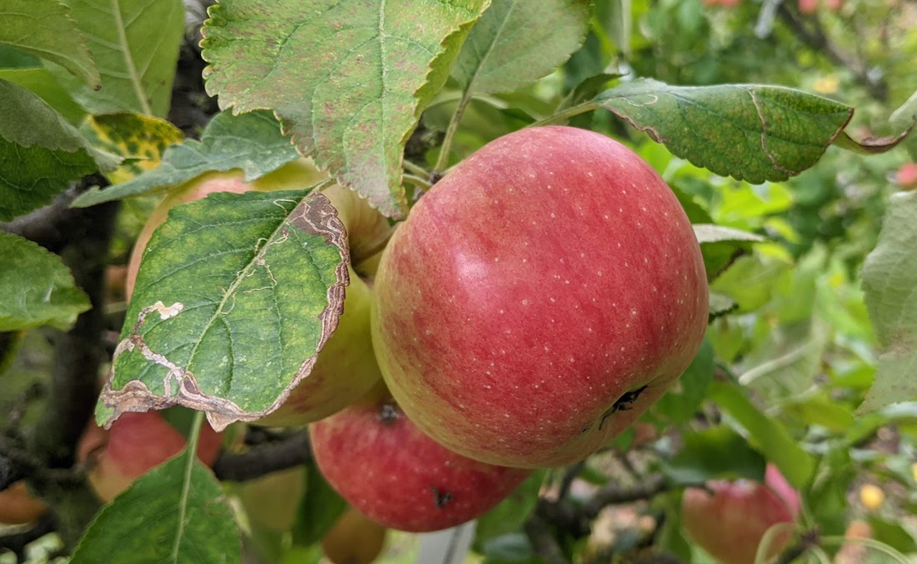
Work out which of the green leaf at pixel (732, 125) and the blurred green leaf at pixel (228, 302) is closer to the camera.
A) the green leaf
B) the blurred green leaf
B

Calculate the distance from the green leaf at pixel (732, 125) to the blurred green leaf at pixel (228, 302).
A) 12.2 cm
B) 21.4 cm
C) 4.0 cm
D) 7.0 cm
A

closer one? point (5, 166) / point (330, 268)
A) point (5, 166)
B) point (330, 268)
B

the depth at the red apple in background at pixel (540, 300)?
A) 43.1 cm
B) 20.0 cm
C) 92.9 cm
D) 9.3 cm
B

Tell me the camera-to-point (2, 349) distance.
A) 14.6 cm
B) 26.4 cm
B

